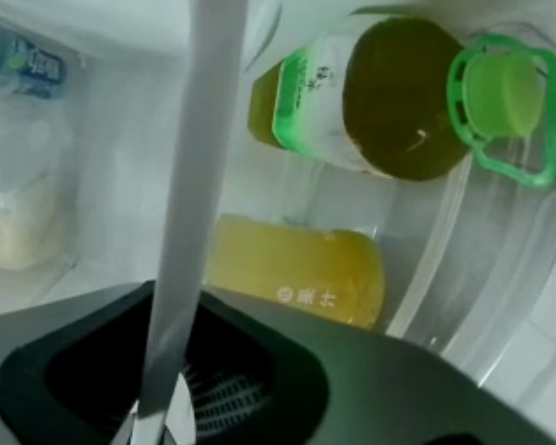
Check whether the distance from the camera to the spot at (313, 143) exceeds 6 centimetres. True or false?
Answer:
True.
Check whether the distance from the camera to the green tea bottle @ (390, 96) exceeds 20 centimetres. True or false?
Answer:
False.
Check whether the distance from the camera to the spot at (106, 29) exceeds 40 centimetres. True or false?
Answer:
False.
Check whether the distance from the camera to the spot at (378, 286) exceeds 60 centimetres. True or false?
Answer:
False.
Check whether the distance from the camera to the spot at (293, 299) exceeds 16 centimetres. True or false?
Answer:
True.
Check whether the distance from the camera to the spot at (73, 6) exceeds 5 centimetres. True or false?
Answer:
True.
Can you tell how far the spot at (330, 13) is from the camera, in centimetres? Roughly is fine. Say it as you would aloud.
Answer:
Fifteen centimetres.
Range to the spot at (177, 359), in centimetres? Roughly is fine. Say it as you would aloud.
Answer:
Nine centimetres.
